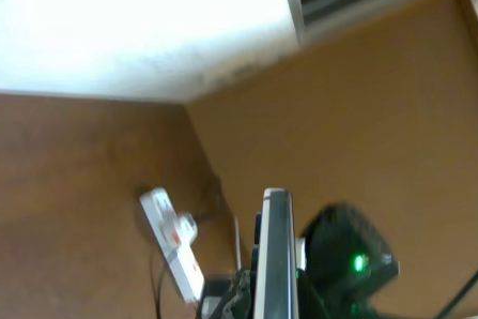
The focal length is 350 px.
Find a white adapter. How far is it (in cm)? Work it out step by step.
Position in the image: (174, 227)
Opposite edges: (162, 251), (194, 237)
Size in the image = √((194 - 162)² + (251 - 237)²) = 35 px
True size ≈ 6.5 cm
Distance = focal length · true size / size in the image = 350 · 6.5 / 35 = 65.0 cm
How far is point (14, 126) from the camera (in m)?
0.416
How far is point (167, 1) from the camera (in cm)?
36.1
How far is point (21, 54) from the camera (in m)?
0.348
